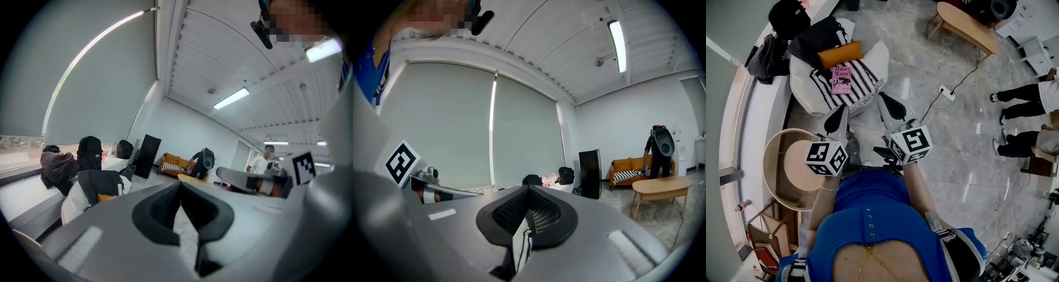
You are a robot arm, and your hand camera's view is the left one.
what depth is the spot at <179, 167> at About 2.68m from the camera.
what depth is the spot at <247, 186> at About 0.10m from the camera.
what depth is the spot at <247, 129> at About 3.21m from the camera.
